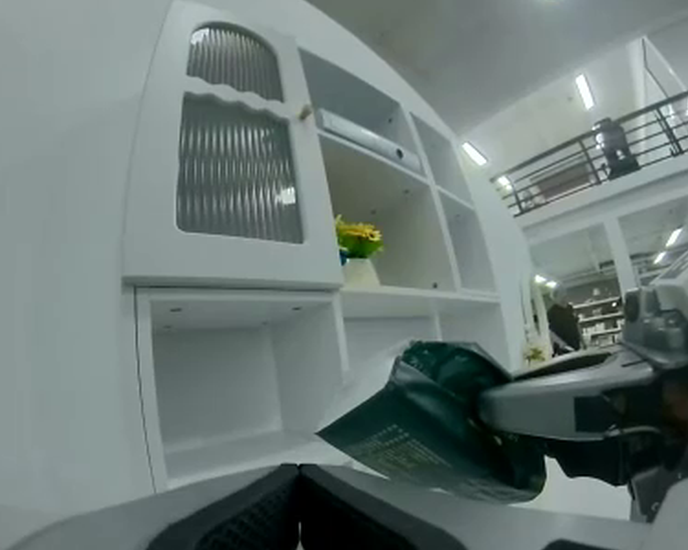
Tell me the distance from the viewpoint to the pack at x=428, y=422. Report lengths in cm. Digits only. 14.2
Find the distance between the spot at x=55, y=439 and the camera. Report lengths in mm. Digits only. 151
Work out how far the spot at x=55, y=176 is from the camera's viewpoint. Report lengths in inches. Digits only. 8.8
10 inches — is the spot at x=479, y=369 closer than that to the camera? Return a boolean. True
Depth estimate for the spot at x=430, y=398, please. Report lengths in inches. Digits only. 5.8
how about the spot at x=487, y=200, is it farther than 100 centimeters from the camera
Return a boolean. True
